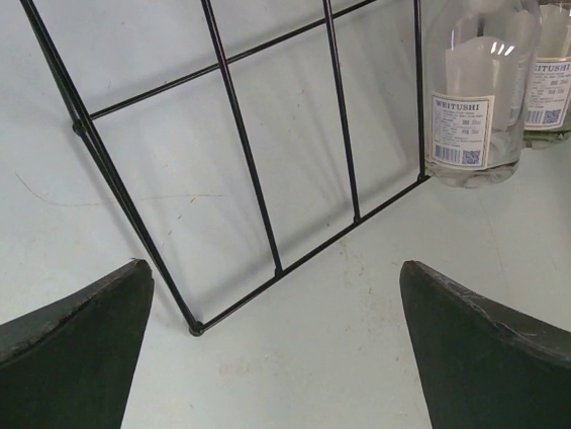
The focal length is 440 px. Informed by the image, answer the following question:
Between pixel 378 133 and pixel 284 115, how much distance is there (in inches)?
3.91

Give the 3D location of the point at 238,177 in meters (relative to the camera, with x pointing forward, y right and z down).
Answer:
(0.388, -0.043, -0.033)

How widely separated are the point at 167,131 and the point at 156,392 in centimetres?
21.5

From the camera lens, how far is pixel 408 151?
447 millimetres

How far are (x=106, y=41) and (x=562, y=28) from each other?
392mm

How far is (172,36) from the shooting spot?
1.347 feet

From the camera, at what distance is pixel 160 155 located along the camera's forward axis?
1.228 ft

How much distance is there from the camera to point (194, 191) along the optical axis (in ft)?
1.226

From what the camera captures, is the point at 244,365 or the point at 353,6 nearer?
the point at 244,365

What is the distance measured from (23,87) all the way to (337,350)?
1.128ft

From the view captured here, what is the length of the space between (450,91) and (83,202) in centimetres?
30.5

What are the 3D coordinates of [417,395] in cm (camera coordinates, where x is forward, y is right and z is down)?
(37.6, 11.5, 15.7)

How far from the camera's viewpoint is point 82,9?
394 millimetres

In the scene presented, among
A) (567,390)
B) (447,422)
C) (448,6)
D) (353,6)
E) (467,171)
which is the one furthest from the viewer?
(353,6)

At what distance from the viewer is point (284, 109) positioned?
1.381 ft

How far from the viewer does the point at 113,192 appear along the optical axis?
349mm

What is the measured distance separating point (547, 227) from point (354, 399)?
0.937ft

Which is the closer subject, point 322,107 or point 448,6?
point 448,6

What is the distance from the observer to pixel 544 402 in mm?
69

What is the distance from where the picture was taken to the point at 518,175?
47.8 cm

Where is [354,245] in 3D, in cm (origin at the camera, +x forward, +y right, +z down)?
(40.0, 6.3, 2.8)

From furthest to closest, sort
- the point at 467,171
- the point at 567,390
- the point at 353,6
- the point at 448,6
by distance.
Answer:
the point at 353,6
the point at 467,171
the point at 448,6
the point at 567,390
